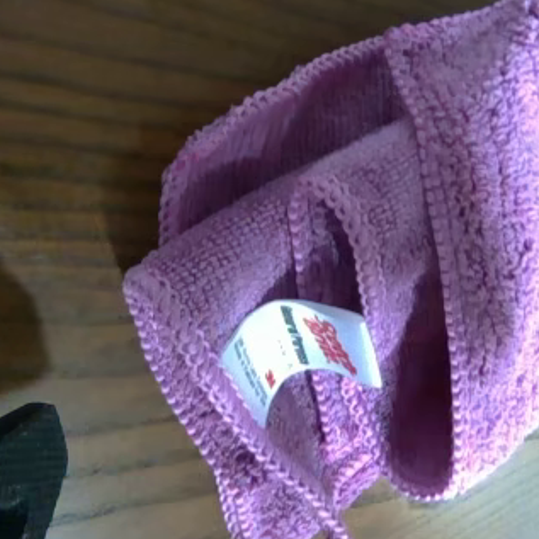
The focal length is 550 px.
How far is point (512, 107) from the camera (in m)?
0.11
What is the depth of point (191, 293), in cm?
9.4
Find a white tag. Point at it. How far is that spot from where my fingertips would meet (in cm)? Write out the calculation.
Where the fingertips would meet: at (306, 434), depth ≈ 9.5 cm
White tag: at (298, 334), depth ≈ 10.3 cm
Ahead = object depth - fingertip depth = 10.3 - 9.5 = 0.8 cm
Right of the fingertips ≈ -0.2 cm
Down from the fingertips ≈ -1.6 cm
Straight-line distance = √(ahead² + right² + down²) = √(0.8² + (-0.2)² + (-1.6)²) = 1.8 cm
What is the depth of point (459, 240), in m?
0.10
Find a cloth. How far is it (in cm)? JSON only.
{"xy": [431, 189], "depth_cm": 10.3}
